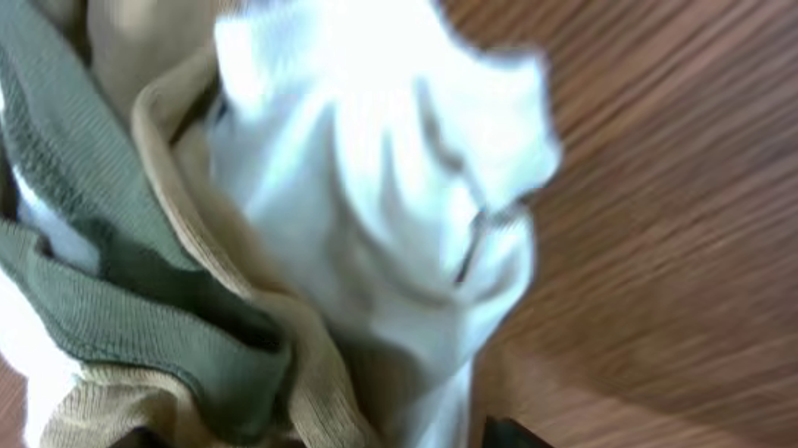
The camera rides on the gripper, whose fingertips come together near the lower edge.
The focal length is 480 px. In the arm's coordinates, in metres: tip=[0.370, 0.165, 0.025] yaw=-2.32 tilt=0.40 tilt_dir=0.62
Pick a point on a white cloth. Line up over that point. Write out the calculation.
White cloth: pixel (382, 140)
Where the gripper would land: (378, 376)
Error right in the image: about -0.003 m
Error up in the image: about 0.055 m
Image right, in the arm's axes = (cos(yaw), sin(yaw)) = (cos(-2.32), sin(-2.32)) = (-0.681, -0.732)
Image up, in the arm's axes = (-sin(yaw), cos(yaw)) = (0.732, -0.681)
Move = error right * image right + error up * image up = -0.003 * (-0.681, -0.732) + 0.055 * (0.732, -0.681) = (0.042, -0.035) m
Goal = tip + move = (0.370, 0.165) + (0.042, -0.035) = (0.412, 0.130) m
Length of the move = sqrt(0.042^2 + (-0.035)^2) = 0.055 m
Lined up already (within 0.02 m)? 0.055 >= 0.02, so no
